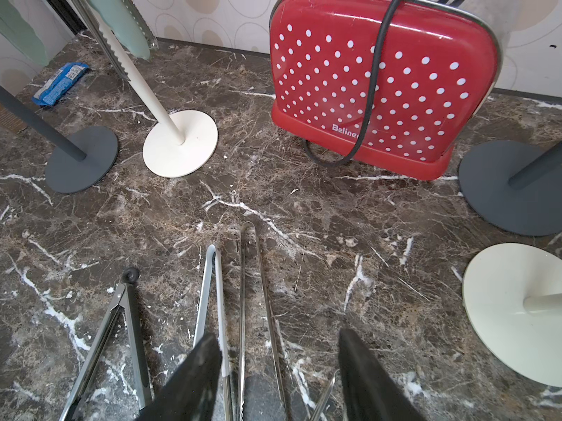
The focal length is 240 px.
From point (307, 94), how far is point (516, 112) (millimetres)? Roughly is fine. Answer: 346 mm
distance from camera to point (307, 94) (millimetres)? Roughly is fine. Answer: 316 mm
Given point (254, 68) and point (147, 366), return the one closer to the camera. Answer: point (147, 366)
